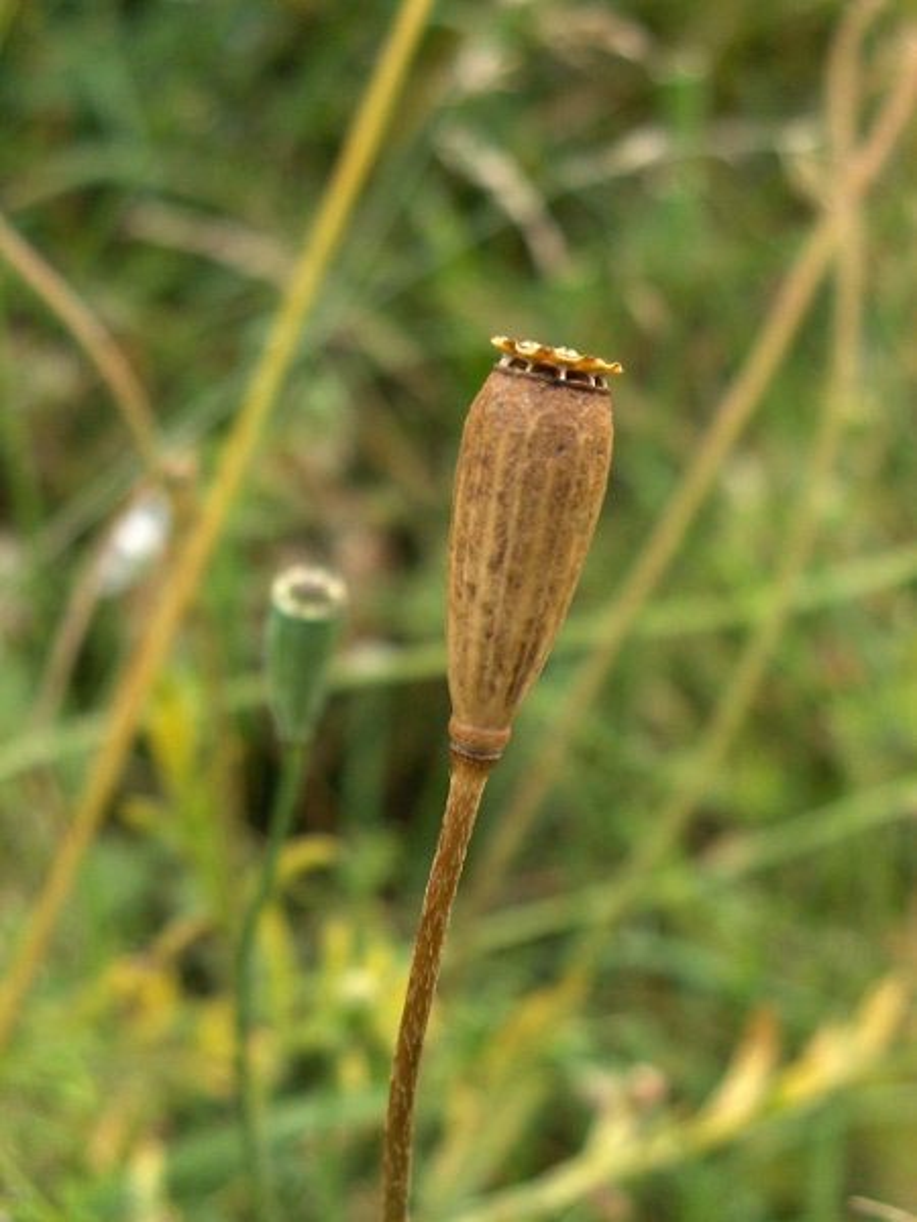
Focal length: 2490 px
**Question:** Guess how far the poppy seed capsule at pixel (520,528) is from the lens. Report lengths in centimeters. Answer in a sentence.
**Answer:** The poppy seed capsule at pixel (520,528) has a depth from the camera of 11.9 cm.

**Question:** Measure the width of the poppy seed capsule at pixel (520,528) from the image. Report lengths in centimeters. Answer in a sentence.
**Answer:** Measured across, the poppy seed capsule at pixel (520,528) comes to 0.7 cm.

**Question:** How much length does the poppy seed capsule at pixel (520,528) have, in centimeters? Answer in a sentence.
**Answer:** The length of the poppy seed capsule at pixel (520,528) is about 2.0 cm.

